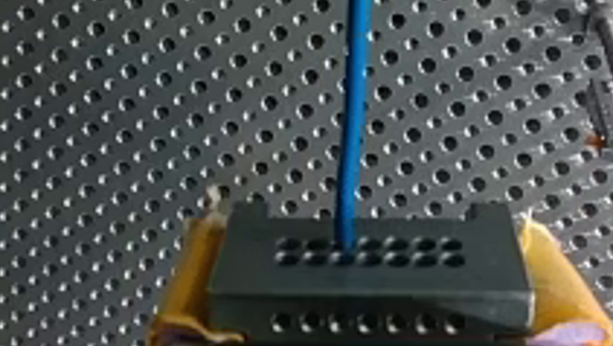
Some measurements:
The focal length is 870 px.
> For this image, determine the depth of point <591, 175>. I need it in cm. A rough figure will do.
45 cm.
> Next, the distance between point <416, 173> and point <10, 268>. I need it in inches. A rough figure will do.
10 in.
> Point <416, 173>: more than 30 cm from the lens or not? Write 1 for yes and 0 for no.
1
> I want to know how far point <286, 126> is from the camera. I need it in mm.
481 mm.
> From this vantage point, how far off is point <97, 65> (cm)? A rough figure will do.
49 cm.
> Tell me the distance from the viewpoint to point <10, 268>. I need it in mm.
559 mm.
